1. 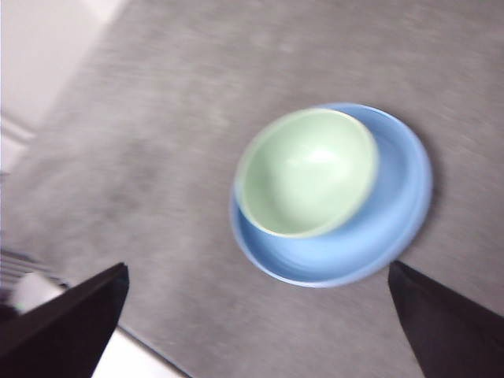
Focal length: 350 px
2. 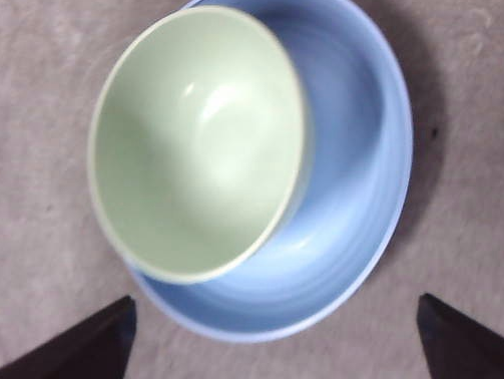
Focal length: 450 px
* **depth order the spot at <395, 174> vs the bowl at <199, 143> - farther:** the bowl at <199, 143>
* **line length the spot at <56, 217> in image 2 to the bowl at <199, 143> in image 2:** 152 mm
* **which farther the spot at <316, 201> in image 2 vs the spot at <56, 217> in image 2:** the spot at <56, 217> in image 2
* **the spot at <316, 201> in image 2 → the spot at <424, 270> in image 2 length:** 68 mm
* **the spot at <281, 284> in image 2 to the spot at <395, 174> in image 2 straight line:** 91 mm
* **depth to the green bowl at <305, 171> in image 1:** 395 mm
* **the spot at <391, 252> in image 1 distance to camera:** 308 mm
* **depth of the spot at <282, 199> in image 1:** 390 mm
